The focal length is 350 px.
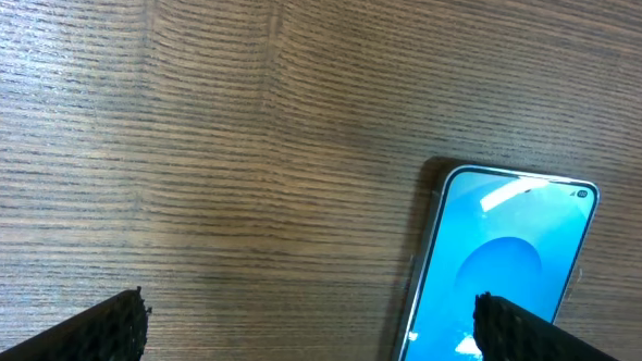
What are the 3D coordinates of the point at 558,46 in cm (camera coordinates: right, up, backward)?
(9.0, 5.1, -13.4)

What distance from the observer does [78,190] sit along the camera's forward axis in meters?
0.111

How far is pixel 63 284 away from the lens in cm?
11.7

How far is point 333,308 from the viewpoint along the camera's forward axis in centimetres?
14.1

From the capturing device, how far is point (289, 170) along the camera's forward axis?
124 mm

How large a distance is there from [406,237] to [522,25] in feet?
0.293

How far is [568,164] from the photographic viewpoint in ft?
0.486

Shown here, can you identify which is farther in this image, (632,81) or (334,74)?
(632,81)

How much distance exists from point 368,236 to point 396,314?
39mm

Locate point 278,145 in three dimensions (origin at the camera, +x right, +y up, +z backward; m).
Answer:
(-0.015, 0.012, -0.121)

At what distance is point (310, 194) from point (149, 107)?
60 mm

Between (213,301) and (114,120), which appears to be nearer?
(114,120)

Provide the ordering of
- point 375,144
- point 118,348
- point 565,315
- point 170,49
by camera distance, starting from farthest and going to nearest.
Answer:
point 565,315, point 375,144, point 170,49, point 118,348

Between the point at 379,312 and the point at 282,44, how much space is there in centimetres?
11.0

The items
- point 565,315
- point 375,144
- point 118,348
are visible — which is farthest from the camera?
point 565,315

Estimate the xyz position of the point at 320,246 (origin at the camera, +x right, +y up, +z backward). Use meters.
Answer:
(0.000, -0.025, -0.133)

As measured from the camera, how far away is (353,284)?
14.0 centimetres

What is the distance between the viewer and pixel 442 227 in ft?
0.438

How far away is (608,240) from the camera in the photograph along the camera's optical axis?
163 millimetres

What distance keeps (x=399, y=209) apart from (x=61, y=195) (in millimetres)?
116

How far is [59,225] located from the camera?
0.112 m

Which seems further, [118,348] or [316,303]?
[316,303]

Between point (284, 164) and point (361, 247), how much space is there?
44mm
